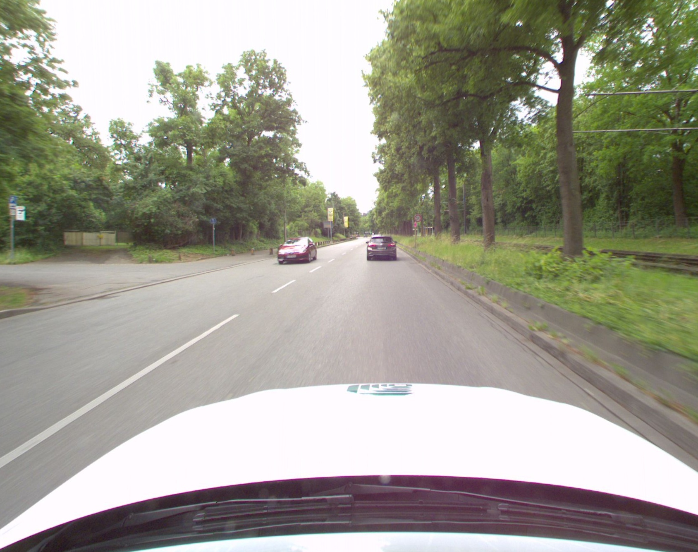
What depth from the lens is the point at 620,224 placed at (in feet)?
99.0

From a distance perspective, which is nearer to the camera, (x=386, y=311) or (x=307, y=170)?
(x=386, y=311)

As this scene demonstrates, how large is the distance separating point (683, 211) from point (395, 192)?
105 feet

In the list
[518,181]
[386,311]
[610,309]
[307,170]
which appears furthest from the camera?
[518,181]

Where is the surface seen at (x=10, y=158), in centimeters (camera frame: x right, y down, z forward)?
(-933, -326, 1146)

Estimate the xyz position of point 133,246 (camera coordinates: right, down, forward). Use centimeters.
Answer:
(-1448, -208, 2809)

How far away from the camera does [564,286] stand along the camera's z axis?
24.3 ft

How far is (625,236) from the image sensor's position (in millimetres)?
28122

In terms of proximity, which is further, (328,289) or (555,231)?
(555,231)

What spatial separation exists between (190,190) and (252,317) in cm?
2524

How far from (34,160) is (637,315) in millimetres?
15948

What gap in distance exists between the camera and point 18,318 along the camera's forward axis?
9.00 meters

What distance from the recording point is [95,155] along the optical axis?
147 ft

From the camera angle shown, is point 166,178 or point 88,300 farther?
point 166,178

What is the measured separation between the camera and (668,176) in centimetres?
2551

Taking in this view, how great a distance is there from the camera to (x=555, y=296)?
676cm

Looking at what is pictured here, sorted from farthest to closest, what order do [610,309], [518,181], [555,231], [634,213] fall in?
[518,181] > [555,231] > [634,213] > [610,309]

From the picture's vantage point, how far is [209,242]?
33.5 metres

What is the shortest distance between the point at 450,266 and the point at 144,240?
73.2 ft

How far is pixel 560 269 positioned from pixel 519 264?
2668mm

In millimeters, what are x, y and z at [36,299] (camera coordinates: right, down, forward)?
(-8499, 569, 11663)

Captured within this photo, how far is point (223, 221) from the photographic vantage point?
1287 inches

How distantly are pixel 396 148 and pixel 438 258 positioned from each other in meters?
8.38
